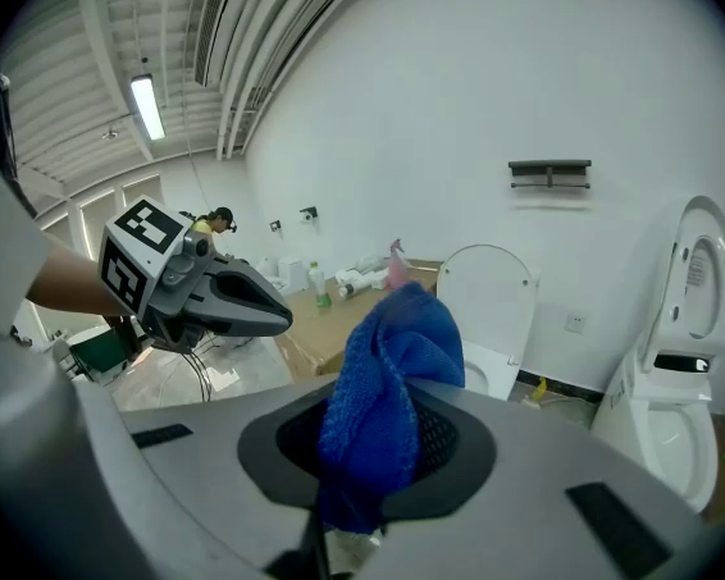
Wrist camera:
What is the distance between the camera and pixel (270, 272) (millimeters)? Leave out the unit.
3070
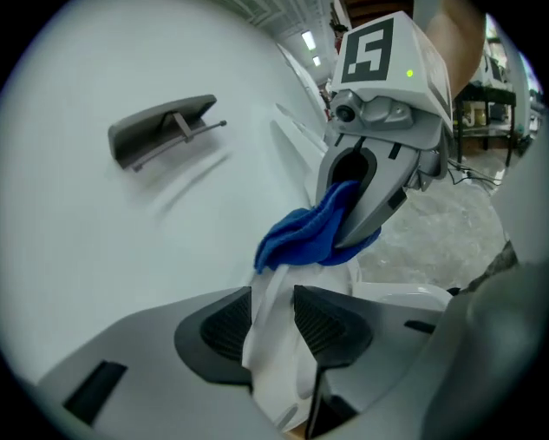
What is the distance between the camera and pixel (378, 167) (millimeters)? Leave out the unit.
82
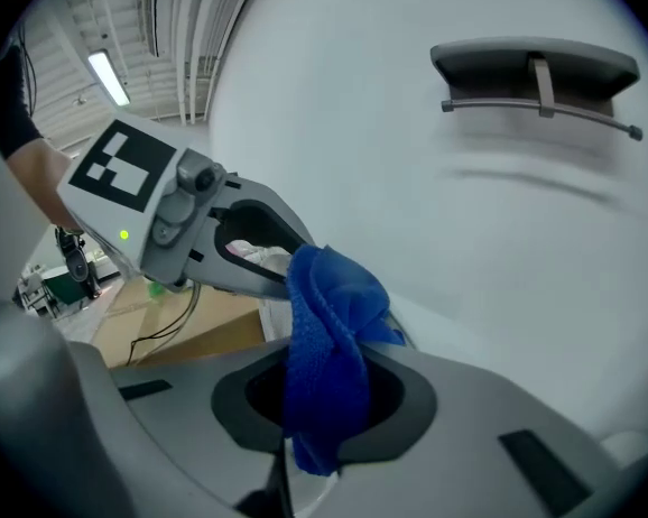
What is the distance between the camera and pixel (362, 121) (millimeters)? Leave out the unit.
334
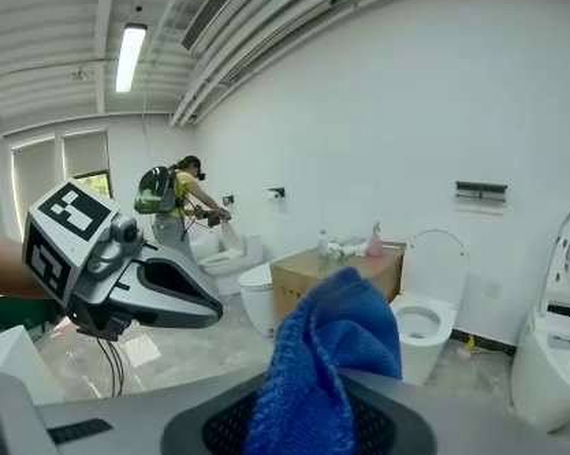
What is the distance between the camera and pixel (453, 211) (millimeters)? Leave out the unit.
1083
